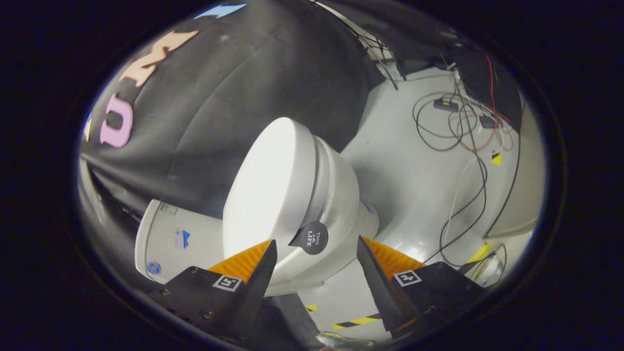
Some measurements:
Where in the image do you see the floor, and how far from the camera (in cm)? (414, 181), 49.9 cm
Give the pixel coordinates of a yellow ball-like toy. Not in the image.
